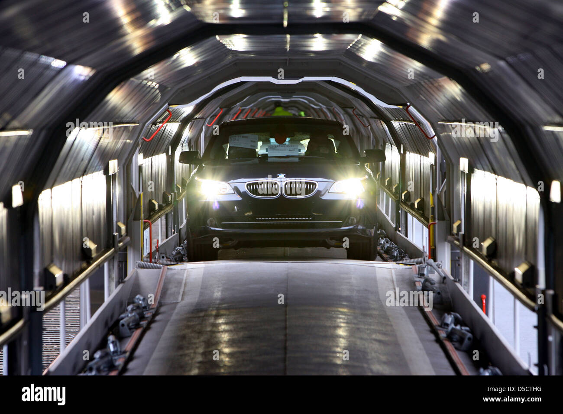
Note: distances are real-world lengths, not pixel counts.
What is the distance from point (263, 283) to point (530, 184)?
286 cm

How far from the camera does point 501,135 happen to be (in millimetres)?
6520

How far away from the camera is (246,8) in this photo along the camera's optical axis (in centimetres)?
584

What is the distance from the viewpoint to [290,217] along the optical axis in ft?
23.7

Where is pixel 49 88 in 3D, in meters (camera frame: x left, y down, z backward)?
(1.76, -0.90, -5.12)

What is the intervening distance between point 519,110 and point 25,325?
14.9 ft

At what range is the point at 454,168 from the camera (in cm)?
1004

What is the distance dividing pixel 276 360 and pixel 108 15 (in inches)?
110

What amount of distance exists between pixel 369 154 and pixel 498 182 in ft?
4.99

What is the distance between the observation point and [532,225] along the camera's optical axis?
623cm

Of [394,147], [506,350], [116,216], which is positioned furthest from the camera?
[394,147]

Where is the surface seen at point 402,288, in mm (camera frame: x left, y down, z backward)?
(-1312, 888, -7352)

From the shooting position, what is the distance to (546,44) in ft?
13.6

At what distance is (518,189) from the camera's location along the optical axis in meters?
6.85

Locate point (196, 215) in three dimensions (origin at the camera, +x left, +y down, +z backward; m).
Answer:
(0.92, 0.10, -7.34)

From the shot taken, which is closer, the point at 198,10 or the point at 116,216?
the point at 198,10

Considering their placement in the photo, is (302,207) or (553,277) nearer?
(553,277)

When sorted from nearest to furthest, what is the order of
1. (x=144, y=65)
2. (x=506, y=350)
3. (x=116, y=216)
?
1. (x=506, y=350)
2. (x=144, y=65)
3. (x=116, y=216)

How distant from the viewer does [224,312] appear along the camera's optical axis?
6477mm

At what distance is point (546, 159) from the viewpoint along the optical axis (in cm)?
565

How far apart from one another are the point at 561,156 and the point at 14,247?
4.54 m

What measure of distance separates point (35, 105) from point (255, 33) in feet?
7.93

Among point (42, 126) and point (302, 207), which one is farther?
point (302, 207)
